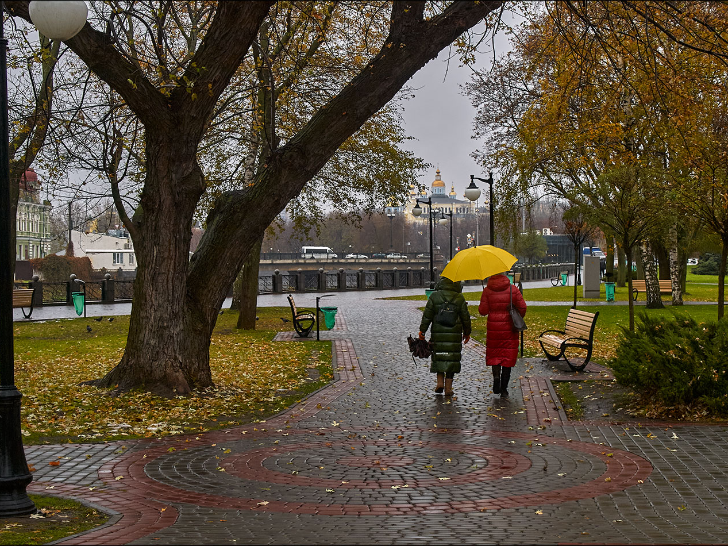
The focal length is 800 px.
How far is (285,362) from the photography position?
14.7 m

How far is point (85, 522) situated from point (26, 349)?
41.7ft

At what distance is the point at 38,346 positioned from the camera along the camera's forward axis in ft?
57.6

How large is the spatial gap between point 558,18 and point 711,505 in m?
7.55

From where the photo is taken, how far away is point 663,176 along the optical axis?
19.6 m

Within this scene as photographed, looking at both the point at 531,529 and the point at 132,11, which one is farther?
the point at 132,11

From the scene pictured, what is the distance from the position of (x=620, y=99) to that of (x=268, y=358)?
462 inches

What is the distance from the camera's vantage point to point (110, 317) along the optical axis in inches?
1002

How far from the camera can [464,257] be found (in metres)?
11.2

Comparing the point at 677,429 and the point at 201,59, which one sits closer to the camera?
the point at 677,429

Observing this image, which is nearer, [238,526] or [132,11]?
[238,526]

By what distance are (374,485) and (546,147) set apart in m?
19.0

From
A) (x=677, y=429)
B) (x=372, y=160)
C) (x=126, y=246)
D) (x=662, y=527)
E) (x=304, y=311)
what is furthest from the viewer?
(x=126, y=246)

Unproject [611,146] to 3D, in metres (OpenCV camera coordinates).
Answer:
(5.95, -3.04, 19.04)

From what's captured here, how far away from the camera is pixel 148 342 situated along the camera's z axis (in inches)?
425

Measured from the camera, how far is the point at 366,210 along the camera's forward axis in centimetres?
2610

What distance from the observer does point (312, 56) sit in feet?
56.4

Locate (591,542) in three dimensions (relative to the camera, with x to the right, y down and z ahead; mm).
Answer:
(1350, 1601, 4707)

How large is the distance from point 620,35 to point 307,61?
612 centimetres

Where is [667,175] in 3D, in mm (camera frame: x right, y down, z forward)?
(7043, -2257, 18341)

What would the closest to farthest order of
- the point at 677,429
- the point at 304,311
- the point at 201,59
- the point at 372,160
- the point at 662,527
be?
the point at 662,527
the point at 677,429
the point at 201,59
the point at 304,311
the point at 372,160

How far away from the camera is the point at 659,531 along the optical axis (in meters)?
4.90

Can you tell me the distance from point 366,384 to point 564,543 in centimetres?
753
